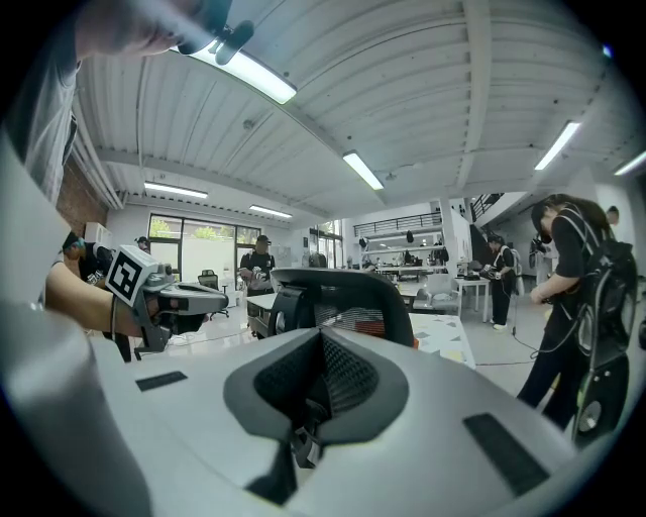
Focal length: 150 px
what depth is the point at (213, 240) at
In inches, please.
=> Roughly 160.5 inches from the viewpoint.
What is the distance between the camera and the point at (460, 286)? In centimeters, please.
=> Looks like 217.9 centimeters.
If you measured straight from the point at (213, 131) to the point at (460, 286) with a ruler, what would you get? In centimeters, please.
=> About 456.7 centimeters.
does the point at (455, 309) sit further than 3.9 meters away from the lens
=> no
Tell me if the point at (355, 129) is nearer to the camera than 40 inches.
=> no
